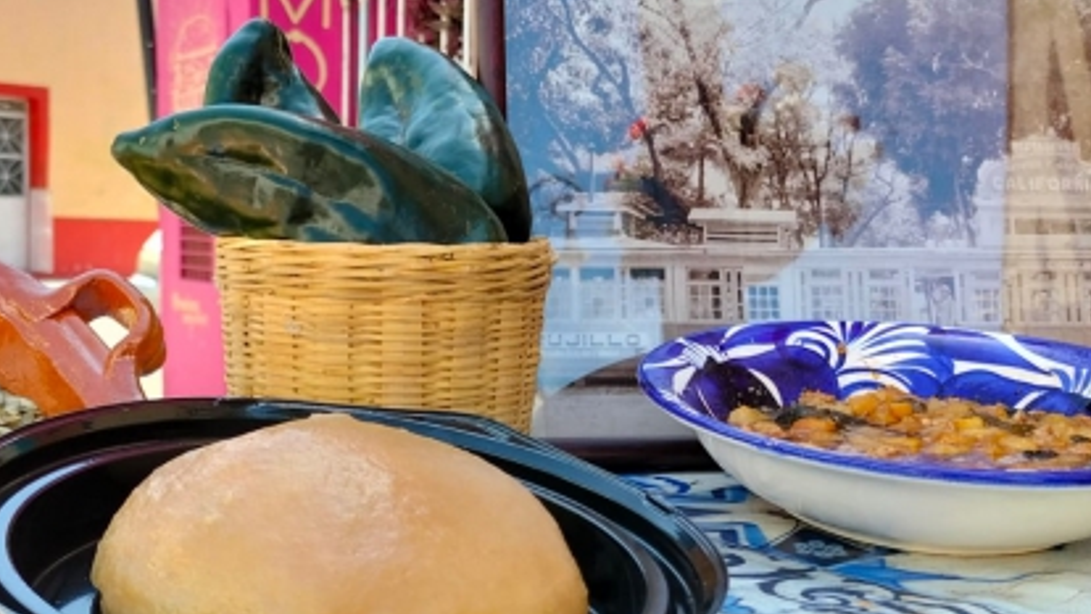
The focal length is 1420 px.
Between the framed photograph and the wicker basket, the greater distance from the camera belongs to the framed photograph.
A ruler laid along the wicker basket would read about 13.1 centimeters.
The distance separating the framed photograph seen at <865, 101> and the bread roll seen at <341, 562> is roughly 50.6 centimeters.
